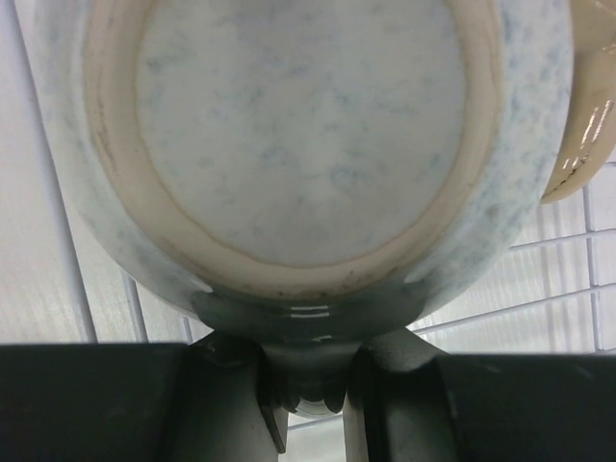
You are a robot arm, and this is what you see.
end effector tip to the dish rack @ x=542, y=300 distance: 131 mm.
claw tip to the white speckled mug @ x=306, y=170 distance: 82 mm.
